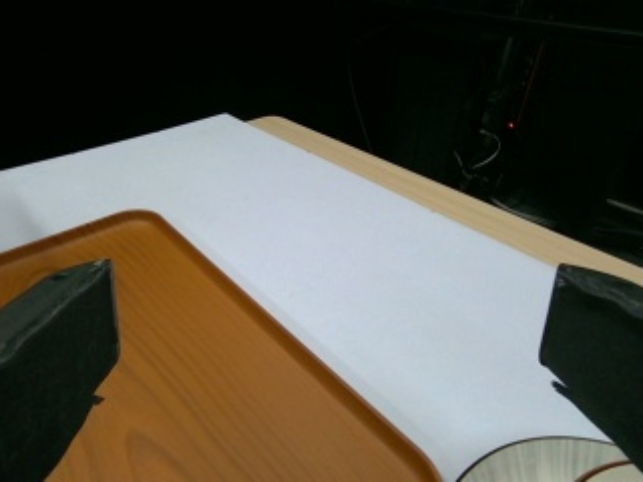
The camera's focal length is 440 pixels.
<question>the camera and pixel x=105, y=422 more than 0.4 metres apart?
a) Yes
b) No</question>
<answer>b</answer>
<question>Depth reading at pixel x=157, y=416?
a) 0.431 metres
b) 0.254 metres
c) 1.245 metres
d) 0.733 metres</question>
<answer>b</answer>
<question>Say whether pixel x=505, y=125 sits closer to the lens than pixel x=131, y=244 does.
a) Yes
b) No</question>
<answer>b</answer>
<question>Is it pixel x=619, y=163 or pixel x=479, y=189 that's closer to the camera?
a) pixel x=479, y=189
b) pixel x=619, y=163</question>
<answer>b</answer>
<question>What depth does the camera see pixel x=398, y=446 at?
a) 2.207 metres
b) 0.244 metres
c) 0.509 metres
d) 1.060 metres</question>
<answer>b</answer>
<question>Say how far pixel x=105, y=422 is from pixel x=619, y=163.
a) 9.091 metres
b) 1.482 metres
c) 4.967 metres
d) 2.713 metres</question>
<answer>b</answer>
